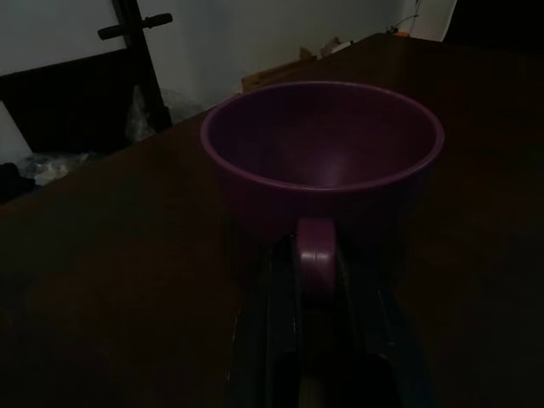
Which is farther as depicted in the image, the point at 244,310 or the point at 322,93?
the point at 322,93

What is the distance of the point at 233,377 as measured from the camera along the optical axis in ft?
0.207

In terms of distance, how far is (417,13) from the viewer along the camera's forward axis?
4.143 feet

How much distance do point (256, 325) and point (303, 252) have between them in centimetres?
2.8

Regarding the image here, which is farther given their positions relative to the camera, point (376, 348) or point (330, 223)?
point (330, 223)

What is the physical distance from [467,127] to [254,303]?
26.2 centimetres

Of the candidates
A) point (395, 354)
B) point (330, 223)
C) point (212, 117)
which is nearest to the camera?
point (395, 354)

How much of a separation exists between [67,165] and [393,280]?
1299mm

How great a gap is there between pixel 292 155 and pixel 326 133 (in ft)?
0.076

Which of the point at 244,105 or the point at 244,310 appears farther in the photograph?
the point at 244,105

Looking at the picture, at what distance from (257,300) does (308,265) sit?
0.021 metres

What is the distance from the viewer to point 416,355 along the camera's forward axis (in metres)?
0.067

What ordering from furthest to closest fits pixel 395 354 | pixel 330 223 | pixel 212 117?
pixel 212 117
pixel 330 223
pixel 395 354

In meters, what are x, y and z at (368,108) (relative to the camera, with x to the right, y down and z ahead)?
(0.047, -0.044, 0.165)

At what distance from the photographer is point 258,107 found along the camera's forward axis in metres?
0.175

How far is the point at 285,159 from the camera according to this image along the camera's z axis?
19.5 centimetres

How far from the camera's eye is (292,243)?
0.095 metres

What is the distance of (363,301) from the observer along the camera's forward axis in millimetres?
75

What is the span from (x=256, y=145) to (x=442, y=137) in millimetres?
93

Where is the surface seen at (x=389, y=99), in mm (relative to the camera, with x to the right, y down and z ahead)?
(54, -46, 156)

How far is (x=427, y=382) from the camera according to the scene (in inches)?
2.48

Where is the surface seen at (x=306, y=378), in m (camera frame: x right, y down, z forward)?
(0.012, 0.061, 0.117)

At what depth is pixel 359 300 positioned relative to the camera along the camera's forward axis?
7.6 centimetres
